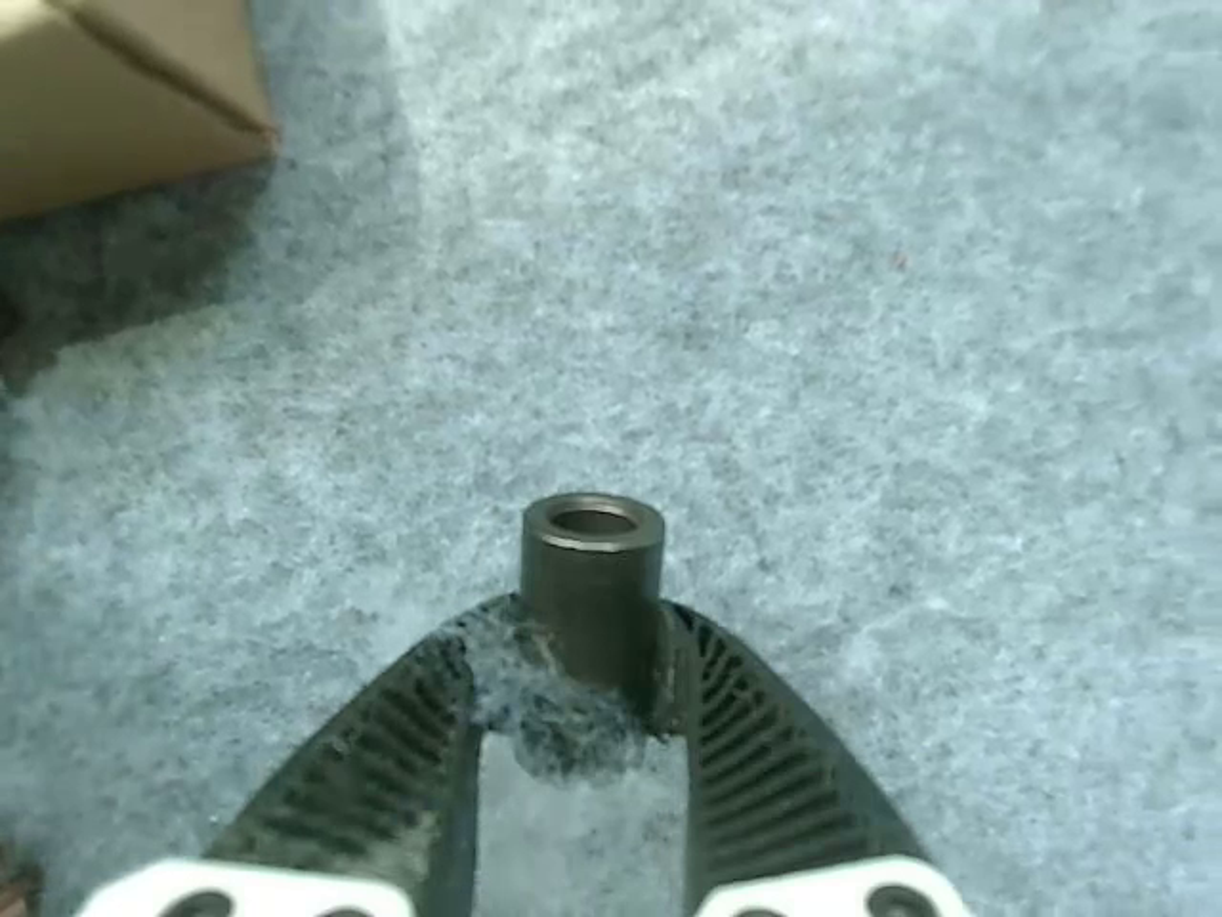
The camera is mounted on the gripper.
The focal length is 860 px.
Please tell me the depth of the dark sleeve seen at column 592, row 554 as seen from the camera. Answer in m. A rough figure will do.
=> approximately 0.10 metres
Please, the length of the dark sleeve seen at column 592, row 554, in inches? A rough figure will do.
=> approximately 1 inch
